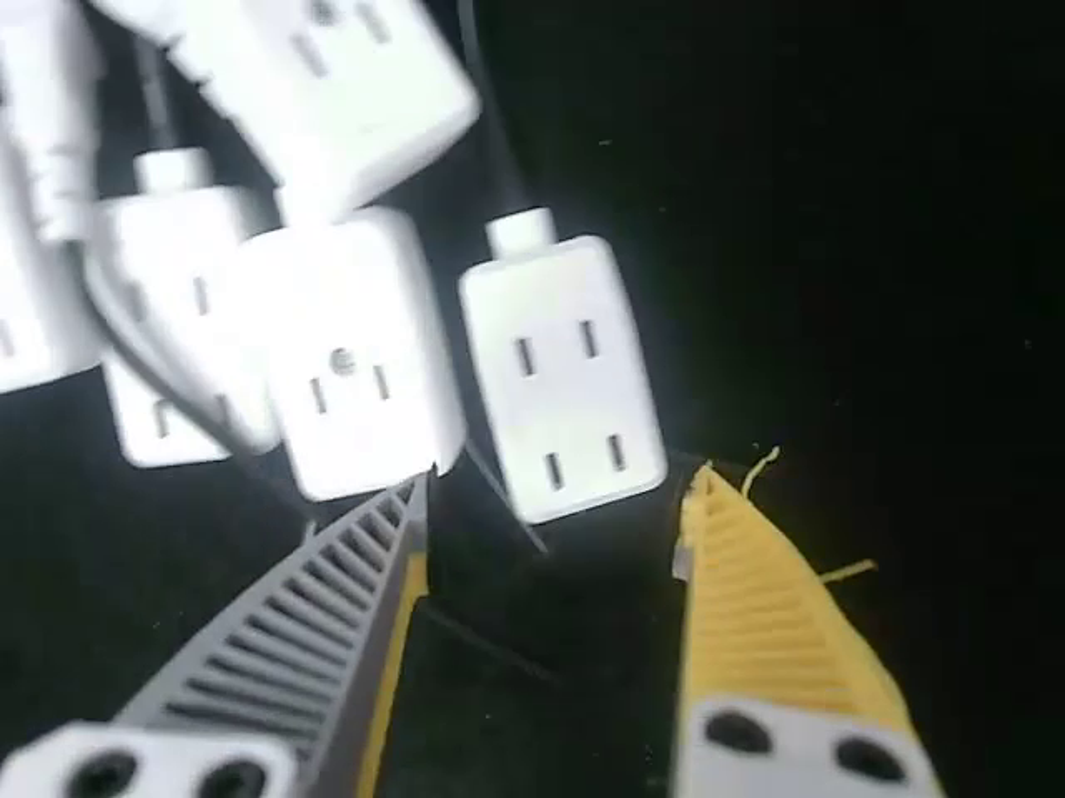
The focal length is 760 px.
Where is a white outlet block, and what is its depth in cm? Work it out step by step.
Pixel: (549, 316)
Opposite edges: (521, 215), (596, 505)
Span in the image = √((596 - 521)² + (505 - 215)²) = 300 px
Physical span ≈ 5.7 cm
Depth = focal length × physical span / span in the image = 760 × 5.7 / 300 = 14.4 cm
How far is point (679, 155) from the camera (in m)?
0.149
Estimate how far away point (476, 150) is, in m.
0.149
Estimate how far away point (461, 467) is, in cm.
16.6
